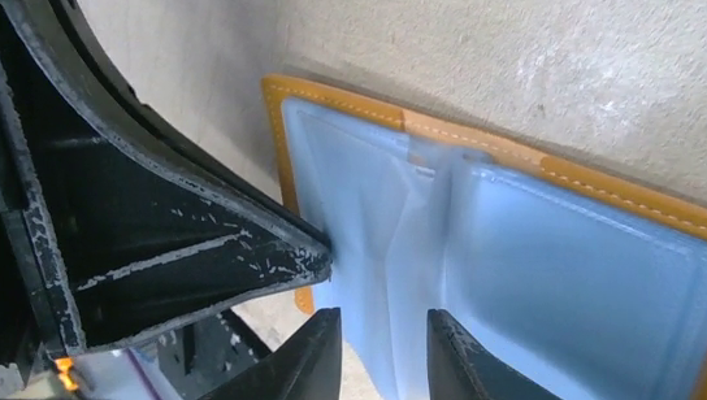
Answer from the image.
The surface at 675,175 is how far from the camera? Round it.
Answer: 0.11 meters
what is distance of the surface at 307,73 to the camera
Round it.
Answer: 0.19 meters
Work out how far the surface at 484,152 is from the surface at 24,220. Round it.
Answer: 0.12 meters
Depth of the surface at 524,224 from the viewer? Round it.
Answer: 0.13 meters
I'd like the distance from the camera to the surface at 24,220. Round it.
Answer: 0.14 meters
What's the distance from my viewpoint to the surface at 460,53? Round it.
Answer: 0.14 meters
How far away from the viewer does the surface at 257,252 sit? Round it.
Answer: 0.18 meters
